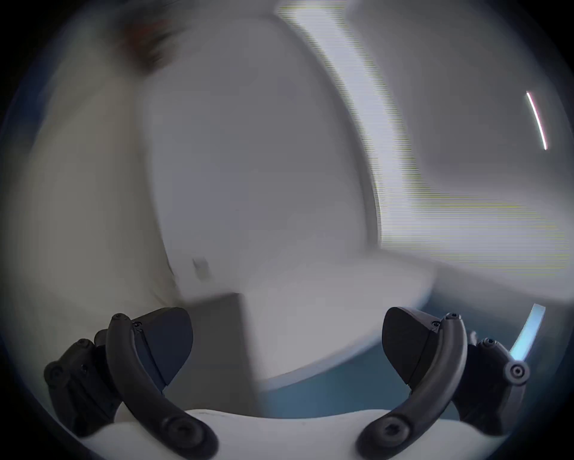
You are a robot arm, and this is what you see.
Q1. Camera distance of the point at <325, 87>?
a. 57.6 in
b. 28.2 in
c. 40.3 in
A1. a

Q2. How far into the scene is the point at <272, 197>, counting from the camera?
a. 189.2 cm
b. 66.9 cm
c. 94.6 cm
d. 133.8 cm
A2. d

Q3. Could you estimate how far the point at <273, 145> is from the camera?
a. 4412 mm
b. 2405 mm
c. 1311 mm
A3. c

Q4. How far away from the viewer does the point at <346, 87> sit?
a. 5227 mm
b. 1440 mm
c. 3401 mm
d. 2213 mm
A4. b

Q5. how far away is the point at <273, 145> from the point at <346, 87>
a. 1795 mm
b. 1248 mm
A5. b

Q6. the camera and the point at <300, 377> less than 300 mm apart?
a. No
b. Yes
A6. a

